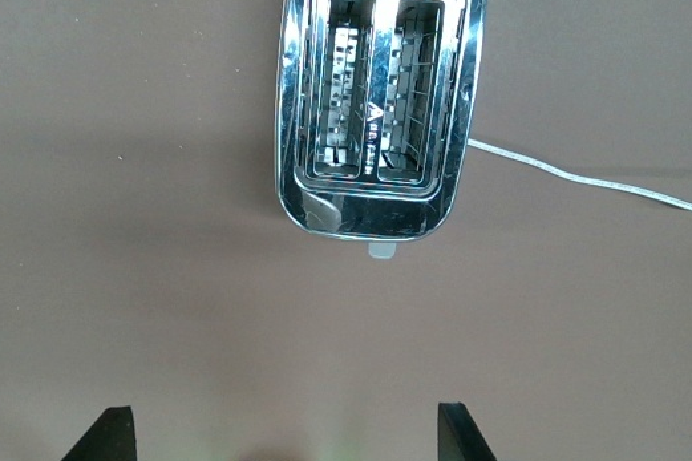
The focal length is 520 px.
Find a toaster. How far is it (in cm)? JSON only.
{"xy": [380, 79], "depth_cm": 39.5}
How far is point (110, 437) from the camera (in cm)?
13.3
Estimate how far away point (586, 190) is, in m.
0.596
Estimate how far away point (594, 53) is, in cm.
55.2
